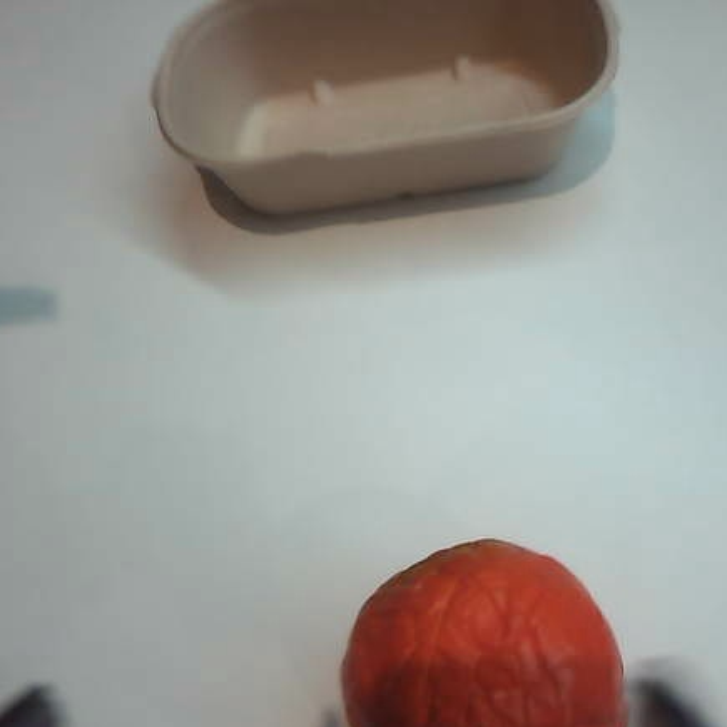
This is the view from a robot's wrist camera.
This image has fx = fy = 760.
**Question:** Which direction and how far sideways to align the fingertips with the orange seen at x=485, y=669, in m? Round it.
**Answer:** right: 0.02 m

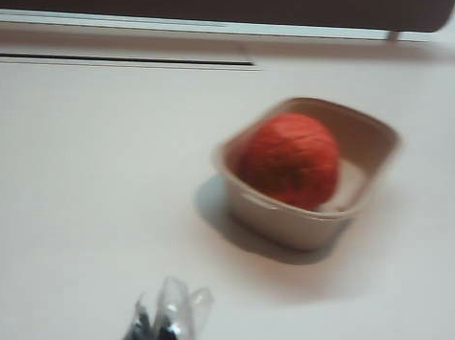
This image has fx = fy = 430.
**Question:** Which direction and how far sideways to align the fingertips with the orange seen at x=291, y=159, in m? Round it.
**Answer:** right: 0.08 m

